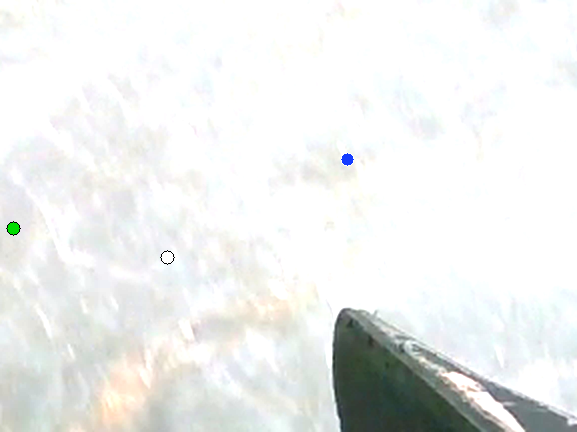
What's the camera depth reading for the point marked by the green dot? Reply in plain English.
229mm, roughly.
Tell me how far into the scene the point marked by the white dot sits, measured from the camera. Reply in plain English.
I'd say 234mm.
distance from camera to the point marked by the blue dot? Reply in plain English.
263mm from the camera.
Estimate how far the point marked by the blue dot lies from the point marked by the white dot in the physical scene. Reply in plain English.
My estimate is 63mm.
